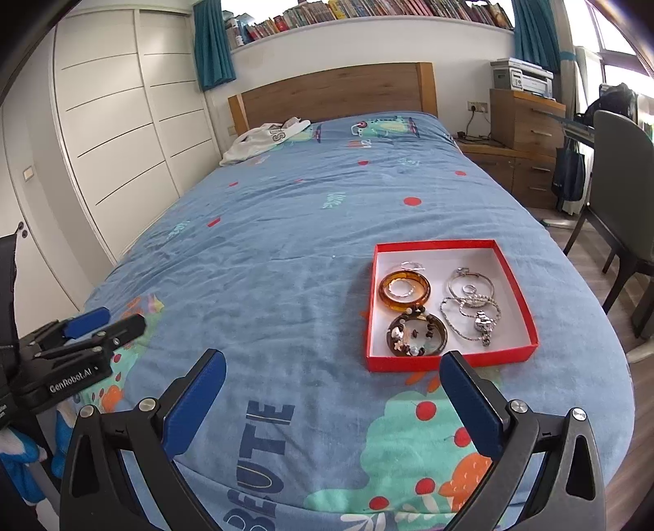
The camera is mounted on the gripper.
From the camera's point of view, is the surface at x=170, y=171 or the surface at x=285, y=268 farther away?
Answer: the surface at x=170, y=171
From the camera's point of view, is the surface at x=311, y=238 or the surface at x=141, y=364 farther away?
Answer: the surface at x=311, y=238
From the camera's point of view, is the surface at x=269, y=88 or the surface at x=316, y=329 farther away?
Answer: the surface at x=269, y=88
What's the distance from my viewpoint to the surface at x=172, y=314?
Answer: 412 millimeters
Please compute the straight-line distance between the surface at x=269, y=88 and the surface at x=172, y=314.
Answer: 1861 millimeters
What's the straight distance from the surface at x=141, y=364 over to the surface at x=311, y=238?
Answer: 412 millimeters
